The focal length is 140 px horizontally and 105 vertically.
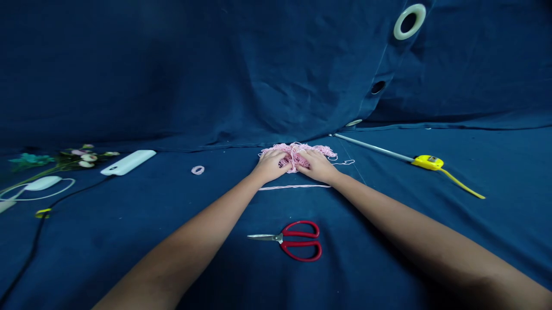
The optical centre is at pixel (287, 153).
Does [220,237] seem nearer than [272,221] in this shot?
Yes

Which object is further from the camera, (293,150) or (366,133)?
(366,133)

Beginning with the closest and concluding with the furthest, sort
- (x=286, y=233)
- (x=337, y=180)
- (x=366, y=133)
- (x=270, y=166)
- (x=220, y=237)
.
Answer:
(x=220, y=237) < (x=286, y=233) < (x=337, y=180) < (x=270, y=166) < (x=366, y=133)

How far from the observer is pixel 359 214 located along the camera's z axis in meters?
0.304

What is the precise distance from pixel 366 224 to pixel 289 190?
192mm

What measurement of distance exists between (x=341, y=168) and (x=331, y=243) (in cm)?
25.6

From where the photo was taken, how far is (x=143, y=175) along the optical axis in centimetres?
42.4

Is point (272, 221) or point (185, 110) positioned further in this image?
point (185, 110)

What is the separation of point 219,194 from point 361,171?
0.430 m

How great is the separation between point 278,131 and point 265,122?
0.068m

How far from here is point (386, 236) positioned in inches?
9.92

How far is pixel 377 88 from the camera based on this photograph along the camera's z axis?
449mm

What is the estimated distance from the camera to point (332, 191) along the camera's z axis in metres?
0.361

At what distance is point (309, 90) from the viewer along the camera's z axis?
42.5 cm

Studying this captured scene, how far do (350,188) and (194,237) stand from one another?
1.064ft

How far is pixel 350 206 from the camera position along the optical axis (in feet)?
1.056

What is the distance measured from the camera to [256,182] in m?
0.349

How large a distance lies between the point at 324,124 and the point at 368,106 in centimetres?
18.8

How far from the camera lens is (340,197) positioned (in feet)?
1.122

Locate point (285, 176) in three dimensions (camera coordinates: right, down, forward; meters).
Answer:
(-0.006, 0.093, 0.411)

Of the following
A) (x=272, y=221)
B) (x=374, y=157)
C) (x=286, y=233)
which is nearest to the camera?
(x=286, y=233)

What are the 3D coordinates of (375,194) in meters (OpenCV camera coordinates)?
(0.187, 0.116, 0.288)

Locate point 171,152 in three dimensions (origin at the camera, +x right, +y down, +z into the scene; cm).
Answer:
(-46.7, -0.4, 54.6)
